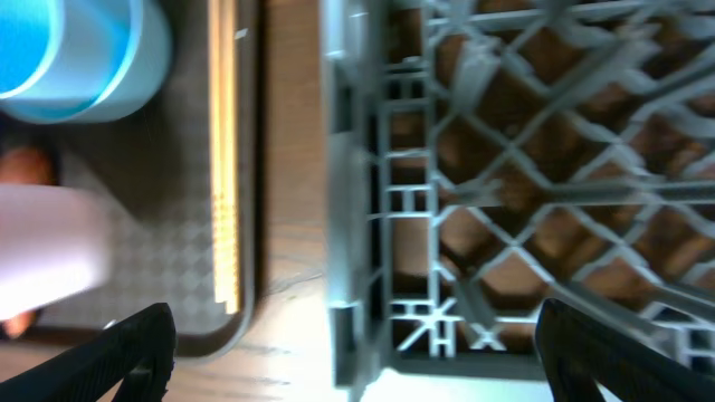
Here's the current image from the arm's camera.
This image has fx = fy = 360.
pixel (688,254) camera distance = 0.20 m
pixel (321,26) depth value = 0.24 m
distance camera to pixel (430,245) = 0.21 m
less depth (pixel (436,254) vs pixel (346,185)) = pixel (346,185)
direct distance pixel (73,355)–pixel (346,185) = 0.09 m
